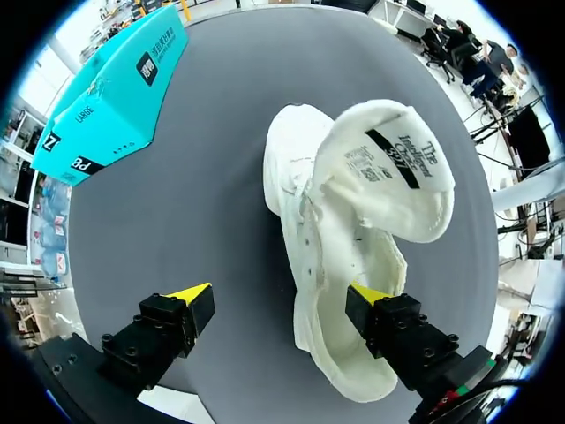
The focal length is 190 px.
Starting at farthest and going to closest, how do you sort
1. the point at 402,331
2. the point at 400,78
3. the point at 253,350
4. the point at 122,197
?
the point at 400,78 > the point at 122,197 > the point at 253,350 > the point at 402,331

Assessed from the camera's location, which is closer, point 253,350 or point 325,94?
point 253,350

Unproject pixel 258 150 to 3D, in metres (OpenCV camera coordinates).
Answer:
(-0.028, -0.083, 0.223)

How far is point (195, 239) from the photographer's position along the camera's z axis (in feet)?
0.67

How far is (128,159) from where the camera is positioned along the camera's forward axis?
225mm

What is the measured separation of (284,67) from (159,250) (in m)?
0.35

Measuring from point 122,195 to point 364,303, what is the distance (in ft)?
1.09

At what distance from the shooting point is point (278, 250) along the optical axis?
202 mm

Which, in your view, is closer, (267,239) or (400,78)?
(267,239)

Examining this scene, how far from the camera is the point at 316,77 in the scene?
9.74 inches

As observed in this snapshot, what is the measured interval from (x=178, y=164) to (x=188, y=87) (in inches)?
6.73

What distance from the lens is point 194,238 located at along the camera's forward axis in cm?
20.4

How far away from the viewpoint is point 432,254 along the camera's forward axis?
198 millimetres

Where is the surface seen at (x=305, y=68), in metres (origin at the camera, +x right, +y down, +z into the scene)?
(0.043, -0.262, 0.252)

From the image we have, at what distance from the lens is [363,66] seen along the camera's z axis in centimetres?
25.7

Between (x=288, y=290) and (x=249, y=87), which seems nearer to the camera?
(x=288, y=290)

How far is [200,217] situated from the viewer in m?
0.21

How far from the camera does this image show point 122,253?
199 millimetres

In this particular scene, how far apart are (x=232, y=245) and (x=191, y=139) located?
16.2 cm

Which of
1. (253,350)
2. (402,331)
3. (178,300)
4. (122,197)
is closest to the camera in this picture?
(402,331)

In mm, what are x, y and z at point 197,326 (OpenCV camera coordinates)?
(-44, 58, 79)

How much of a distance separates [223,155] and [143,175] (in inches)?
5.28

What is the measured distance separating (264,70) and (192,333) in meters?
0.36
